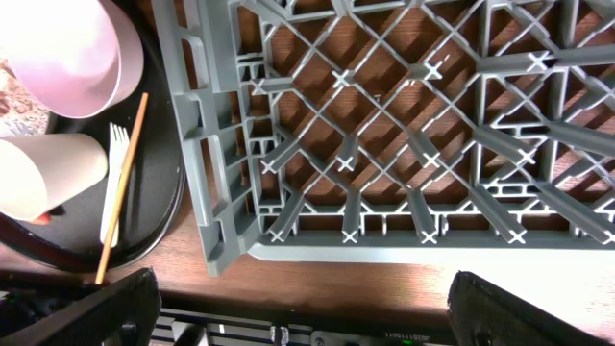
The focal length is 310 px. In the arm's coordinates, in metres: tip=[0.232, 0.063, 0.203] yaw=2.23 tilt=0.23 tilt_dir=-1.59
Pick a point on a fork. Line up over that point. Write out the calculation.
Fork: at (118, 134)
Where the gripper would land: (340, 169)
Gap right in the picture ≈ -0.243 m
Gap up in the picture ≈ 0.007 m
Picture right, in the arm's axes = (cos(yaw), sin(yaw)) = (cos(2.23), sin(2.23)) = (-0.612, 0.790)
Picture up, in the arm's axes = (-sin(yaw), cos(yaw)) = (-0.790, -0.612)
Move = gap right × picture right + gap up × picture up = -0.243 × (-0.612, 0.790) + 0.007 × (-0.790, -0.612) = (0.143, -0.196) m
Target = tip + move = (0.232, 0.063) + (0.143, -0.196) = (0.375, -0.133) m
Length of the move = √(0.143² + (-0.196)²) = 0.243 m
Lined up before moving (within 0.02 m)? 0.243 ≥ 0.02, so no
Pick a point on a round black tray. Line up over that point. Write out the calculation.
Round black tray: at (61, 244)
Where the gripper would land: (340, 169)
Gap right in the picture ≈ -0.365 m
Gap up in the picture ≈ -0.143 m
Picture right, in the arm's axes = (cos(yaw), sin(yaw)) = (cos(2.23), sin(2.23)) = (-0.612, 0.790)
Picture up, in the arm's axes = (-sin(yaw), cos(yaw)) = (-0.790, -0.612)
Move = gap right × picture right + gap up × picture up = -0.365 × (-0.612, 0.790) + (-0.143) × (-0.790, -0.612) = (0.336, -0.201) m
Target = tip + move = (0.232, 0.063) + (0.336, -0.201) = (0.568, -0.138) m
Length of the move = √(0.336² + (-0.201)²) = 0.392 m
Lined up before moving (within 0.02 m)? 0.392 ≥ 0.02, so no
